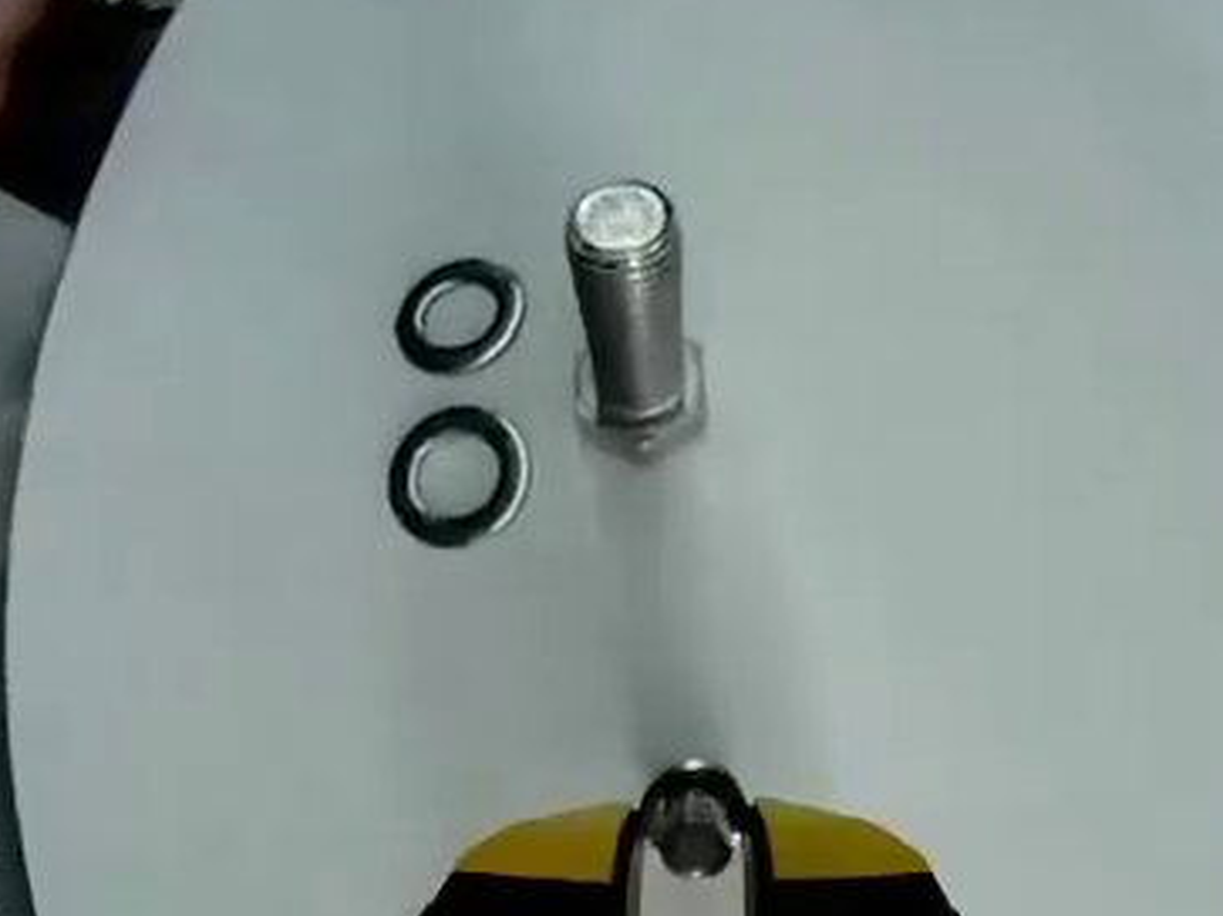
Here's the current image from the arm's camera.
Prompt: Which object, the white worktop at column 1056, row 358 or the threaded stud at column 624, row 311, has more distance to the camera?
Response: That would be the white worktop.

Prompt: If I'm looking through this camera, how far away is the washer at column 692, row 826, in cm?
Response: The depth is 12.0cm.

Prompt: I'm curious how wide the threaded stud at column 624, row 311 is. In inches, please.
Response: Best guess: 0.7in.

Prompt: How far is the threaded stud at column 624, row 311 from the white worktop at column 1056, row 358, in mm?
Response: 127mm or so.

